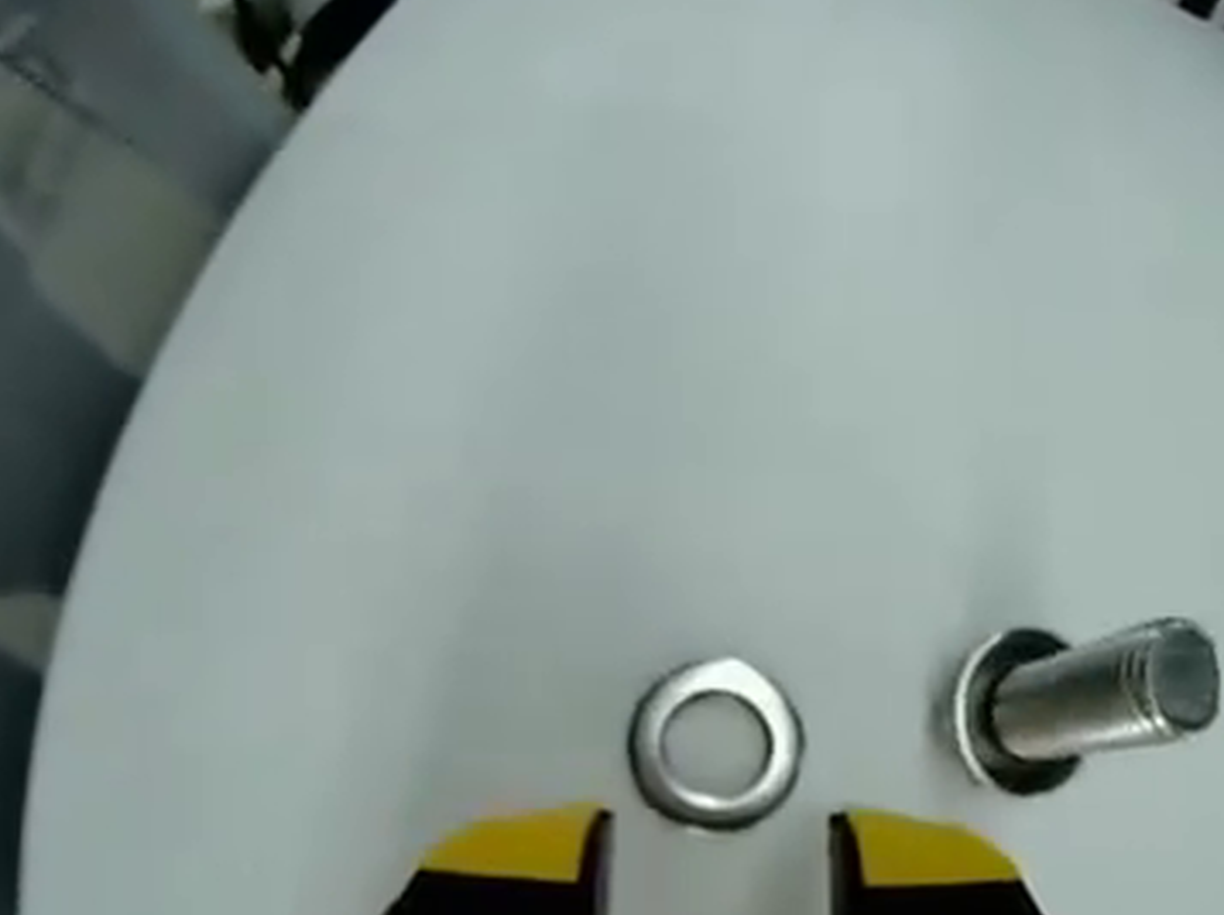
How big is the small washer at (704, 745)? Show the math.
Physical size ≈ 3.5 cm
Opposite edges: (629, 745), (800, 745)
Size in pixels = 800 - 629 = 171 px
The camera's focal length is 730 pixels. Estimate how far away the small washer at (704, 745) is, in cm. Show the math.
Distance from the camera = focal length · physical size / size in pixels = 730 · 3.5 / 171 = 14.9 cm
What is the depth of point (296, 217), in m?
0.188
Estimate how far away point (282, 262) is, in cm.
18.2
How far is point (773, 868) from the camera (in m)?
0.132
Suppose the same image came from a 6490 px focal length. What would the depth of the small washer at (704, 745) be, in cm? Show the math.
Distance from the camera = focal length · physical size / size in pixels = 6490 · 3.5 / 171 = 132.8 cm
